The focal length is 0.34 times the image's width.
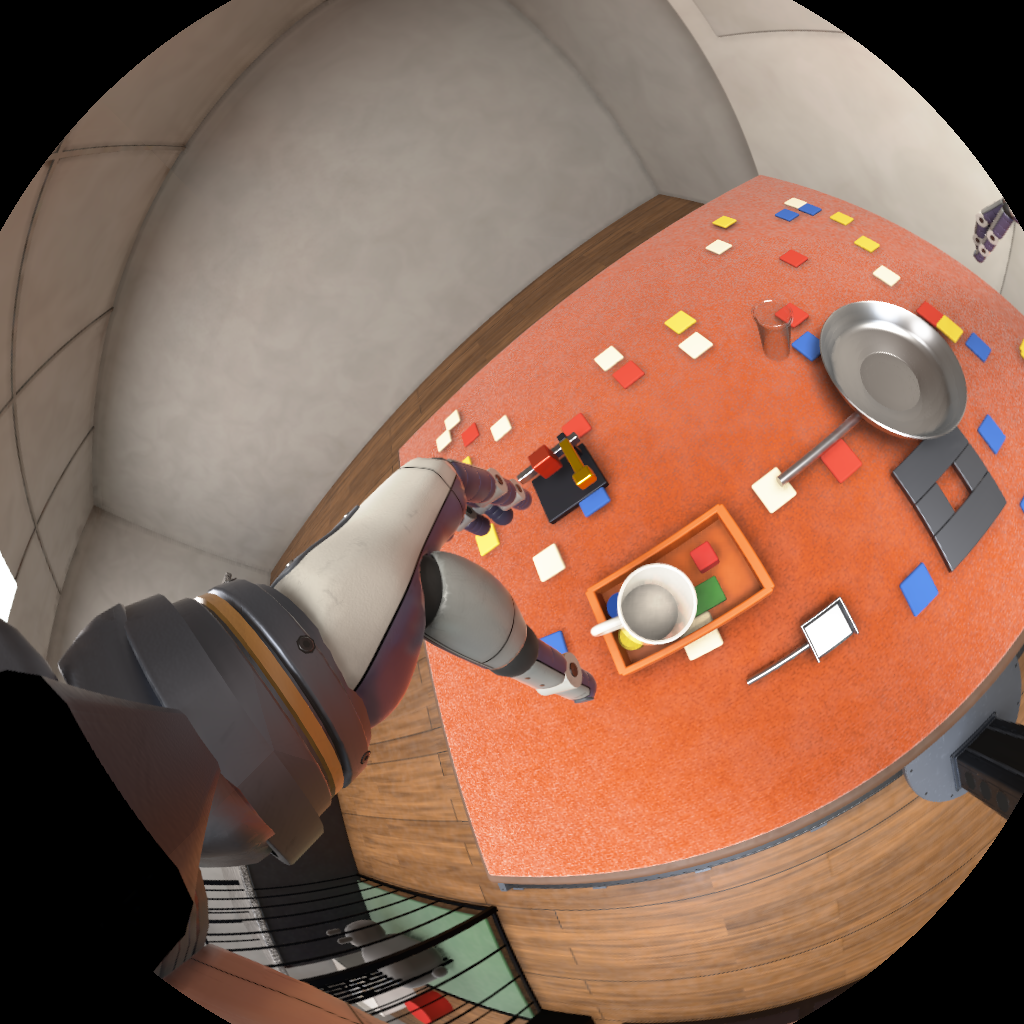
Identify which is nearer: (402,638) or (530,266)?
(402,638)

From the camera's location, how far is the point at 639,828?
0.32m

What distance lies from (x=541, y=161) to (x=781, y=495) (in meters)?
2.79

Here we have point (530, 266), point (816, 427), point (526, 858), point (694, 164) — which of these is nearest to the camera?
point (816, 427)

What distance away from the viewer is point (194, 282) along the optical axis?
143.8 cm

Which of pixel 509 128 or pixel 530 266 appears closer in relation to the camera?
pixel 509 128

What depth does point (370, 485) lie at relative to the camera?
283.2 centimetres

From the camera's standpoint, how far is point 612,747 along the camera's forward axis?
0.40m

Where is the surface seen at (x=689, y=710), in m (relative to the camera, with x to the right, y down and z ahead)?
(0.228, 0.254, 0.362)

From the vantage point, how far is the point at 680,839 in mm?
282

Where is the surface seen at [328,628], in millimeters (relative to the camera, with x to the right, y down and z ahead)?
(-39, 25, 65)

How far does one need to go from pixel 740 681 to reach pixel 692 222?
1.04 m

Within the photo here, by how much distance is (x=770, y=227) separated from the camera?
1.535ft

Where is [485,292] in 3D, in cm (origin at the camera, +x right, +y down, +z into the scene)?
(-21.1, -174.5, 242.0)

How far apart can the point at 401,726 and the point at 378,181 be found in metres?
3.45

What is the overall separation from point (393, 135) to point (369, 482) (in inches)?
109.05

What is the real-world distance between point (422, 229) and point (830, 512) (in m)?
2.75

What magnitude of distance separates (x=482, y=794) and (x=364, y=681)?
2.051ft

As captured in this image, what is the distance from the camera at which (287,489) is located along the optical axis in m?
3.31

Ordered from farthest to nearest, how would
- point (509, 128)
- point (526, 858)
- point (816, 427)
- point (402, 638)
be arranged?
point (509, 128)
point (526, 858)
point (816, 427)
point (402, 638)

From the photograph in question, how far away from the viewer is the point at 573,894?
79.5 centimetres

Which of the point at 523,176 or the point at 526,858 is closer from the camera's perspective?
the point at 526,858

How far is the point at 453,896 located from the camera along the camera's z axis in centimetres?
103.6
